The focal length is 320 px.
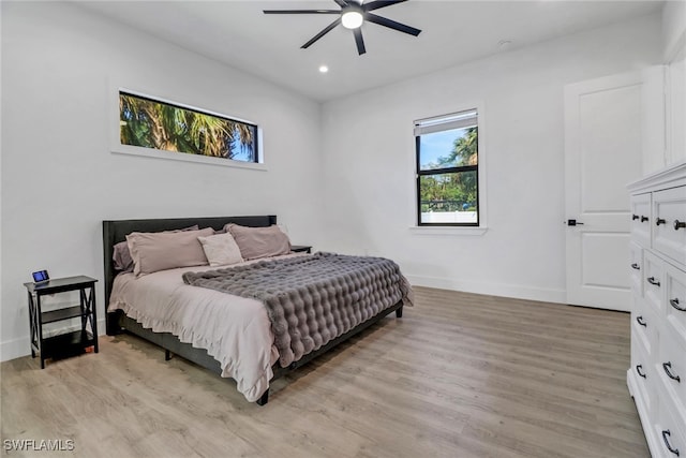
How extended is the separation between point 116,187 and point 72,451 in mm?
2347

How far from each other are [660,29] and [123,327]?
18.9 feet

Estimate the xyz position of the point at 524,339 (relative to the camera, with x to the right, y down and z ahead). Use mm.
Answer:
(1499, 911, 2666)

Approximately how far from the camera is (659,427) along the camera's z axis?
1.26 meters

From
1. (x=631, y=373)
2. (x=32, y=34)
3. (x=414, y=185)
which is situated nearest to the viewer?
(x=631, y=373)

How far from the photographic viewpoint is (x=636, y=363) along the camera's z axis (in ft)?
5.64

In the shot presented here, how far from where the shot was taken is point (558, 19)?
10.6 feet

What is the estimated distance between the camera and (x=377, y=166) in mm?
5000

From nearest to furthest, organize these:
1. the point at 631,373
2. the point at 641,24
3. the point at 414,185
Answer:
the point at 631,373
the point at 641,24
the point at 414,185

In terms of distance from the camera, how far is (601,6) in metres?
3.02

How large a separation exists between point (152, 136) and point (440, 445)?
3742mm

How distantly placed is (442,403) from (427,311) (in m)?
1.69

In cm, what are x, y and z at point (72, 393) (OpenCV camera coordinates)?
(-165, 100, 197)

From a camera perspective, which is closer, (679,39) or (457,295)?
(679,39)

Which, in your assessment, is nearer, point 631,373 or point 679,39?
point 631,373

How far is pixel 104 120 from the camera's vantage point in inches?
119

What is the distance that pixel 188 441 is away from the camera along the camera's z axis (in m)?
1.53

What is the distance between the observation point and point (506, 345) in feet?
8.35

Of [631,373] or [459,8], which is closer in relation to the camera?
[631,373]

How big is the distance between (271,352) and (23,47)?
3.12 m

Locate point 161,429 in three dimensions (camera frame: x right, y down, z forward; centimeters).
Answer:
(-91, 100, 162)

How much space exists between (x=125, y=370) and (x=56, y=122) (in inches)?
84.5

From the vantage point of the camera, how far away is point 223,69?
159 inches
